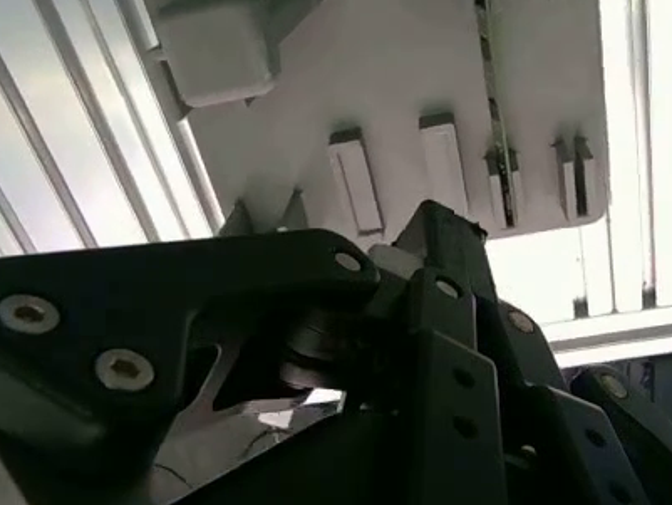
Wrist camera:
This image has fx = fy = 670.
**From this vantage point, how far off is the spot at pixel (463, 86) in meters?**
0.324

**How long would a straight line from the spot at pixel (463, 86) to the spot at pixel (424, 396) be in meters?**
0.263

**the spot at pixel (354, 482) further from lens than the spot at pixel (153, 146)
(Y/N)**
N

